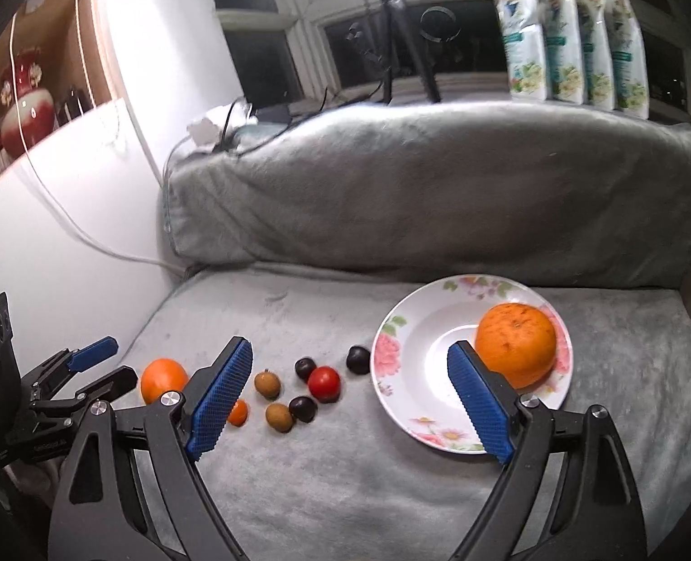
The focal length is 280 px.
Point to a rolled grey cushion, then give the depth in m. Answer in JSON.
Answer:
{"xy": [436, 185], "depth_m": 0.236}

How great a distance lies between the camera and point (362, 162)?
0.25m

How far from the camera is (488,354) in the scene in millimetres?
184

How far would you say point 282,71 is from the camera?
773 millimetres

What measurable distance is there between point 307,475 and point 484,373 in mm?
188

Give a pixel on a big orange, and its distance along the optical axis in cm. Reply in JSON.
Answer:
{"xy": [164, 380], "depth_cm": 24.8}

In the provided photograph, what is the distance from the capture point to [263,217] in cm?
35.1

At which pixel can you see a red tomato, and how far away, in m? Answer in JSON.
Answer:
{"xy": [324, 383], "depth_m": 0.237}

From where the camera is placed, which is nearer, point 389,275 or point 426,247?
point 426,247

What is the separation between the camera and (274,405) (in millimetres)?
234

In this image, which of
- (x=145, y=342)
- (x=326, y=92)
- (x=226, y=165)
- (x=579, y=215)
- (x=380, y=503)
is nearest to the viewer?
(x=380, y=503)

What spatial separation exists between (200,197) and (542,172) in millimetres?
466

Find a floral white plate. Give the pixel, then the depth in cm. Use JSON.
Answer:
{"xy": [405, 344], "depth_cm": 25.3}

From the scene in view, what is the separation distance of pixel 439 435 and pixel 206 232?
1.470 ft

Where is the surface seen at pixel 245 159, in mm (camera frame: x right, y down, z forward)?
(-124, -148, 304)

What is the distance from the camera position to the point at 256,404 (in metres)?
0.26

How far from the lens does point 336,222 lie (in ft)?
1.01

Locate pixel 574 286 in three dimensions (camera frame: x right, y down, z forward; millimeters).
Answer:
(266, 11, 244)

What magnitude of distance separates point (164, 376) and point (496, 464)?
33.3cm

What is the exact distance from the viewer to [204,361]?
1.050ft

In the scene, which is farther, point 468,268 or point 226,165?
point 226,165
